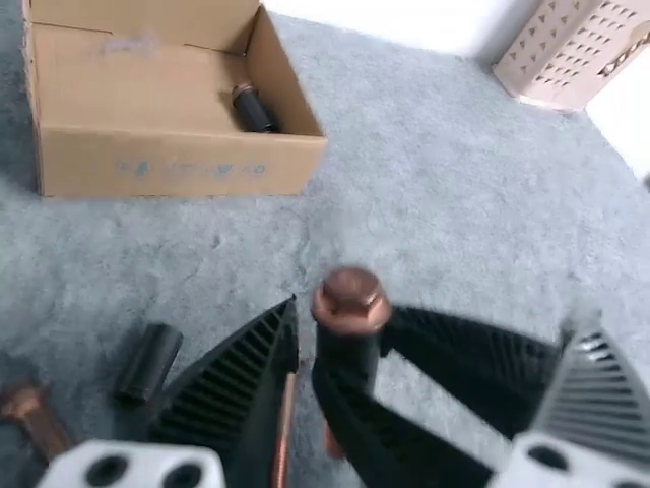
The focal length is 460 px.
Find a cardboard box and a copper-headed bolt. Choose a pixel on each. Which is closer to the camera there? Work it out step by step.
Cardboard box: pixel (174, 164), depth ≈ 24.5 cm
Copper-headed bolt: pixel (347, 297), depth ≈ 10.9 cm
Depths: 10.9 < 24.5
Answer: copper-headed bolt
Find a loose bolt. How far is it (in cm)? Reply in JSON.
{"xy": [25, 415], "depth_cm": 17.4}
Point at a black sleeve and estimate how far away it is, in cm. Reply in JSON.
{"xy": [347, 351], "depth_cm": 11.2}
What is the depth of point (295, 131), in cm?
30.6
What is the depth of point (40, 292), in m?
0.209
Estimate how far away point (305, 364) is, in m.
0.238
